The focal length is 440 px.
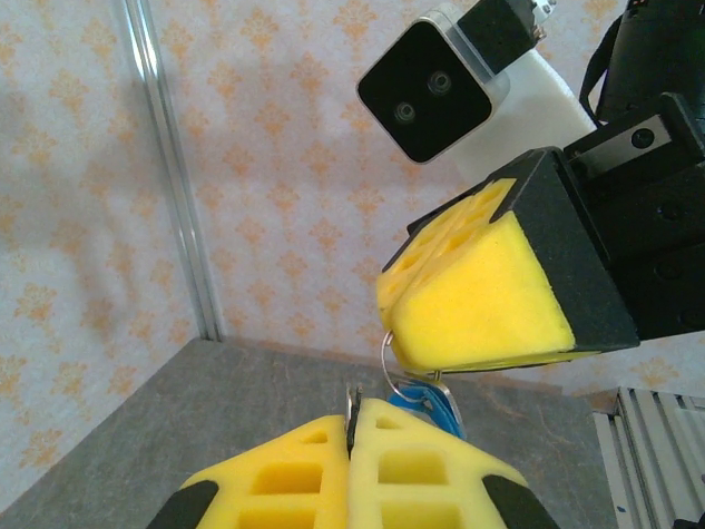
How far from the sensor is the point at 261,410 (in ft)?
2.190

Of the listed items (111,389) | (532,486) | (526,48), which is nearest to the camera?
(526,48)

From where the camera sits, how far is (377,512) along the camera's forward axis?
56mm

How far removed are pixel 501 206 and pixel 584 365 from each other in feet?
2.177

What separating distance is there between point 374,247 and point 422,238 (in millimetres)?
568

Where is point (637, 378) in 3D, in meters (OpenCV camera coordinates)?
(0.421, 0.168, 0.647)

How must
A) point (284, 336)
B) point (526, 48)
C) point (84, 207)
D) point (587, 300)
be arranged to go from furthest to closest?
point (284, 336) > point (84, 207) > point (526, 48) > point (587, 300)

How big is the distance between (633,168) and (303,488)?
13.1cm

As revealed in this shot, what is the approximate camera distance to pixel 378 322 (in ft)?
2.493

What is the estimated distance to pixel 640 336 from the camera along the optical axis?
0.133 m

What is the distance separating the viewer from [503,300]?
0.321 ft

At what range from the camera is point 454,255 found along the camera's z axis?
103 millimetres

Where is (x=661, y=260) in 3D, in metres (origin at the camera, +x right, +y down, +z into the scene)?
(0.089, -0.001, 0.127)

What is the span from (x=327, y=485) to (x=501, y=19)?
145mm

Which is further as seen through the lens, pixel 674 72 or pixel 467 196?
pixel 674 72

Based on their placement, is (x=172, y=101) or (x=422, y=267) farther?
(x=172, y=101)

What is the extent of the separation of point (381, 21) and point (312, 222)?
30.8cm

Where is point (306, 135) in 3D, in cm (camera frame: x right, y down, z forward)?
(-6.9, -19.4, 65.7)

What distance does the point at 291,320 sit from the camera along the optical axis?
82.4 centimetres

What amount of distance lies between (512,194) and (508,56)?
0.213 feet

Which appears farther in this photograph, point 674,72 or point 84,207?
point 84,207

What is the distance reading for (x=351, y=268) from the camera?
733mm

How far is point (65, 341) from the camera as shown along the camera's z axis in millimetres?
601
